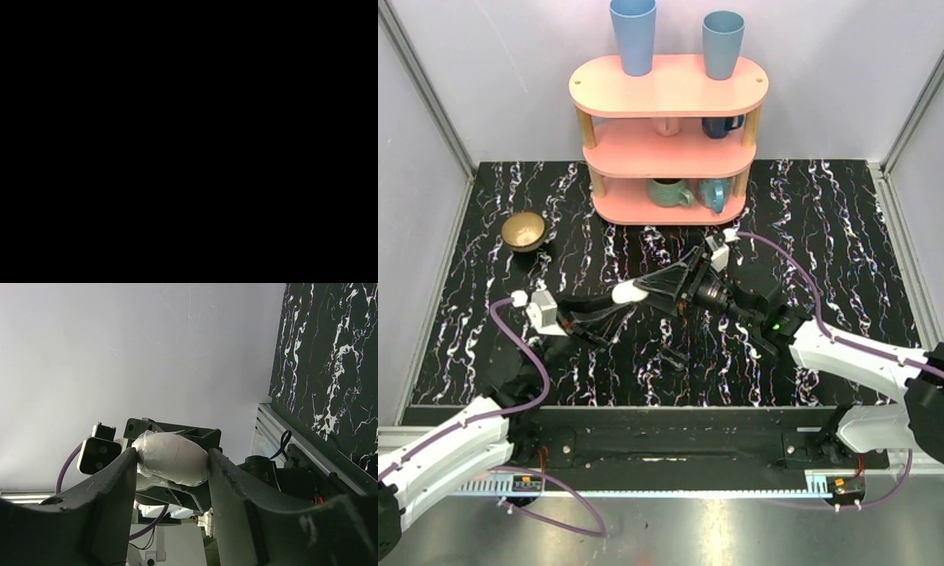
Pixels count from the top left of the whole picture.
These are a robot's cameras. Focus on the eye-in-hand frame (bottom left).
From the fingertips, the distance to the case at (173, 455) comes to 10mm.
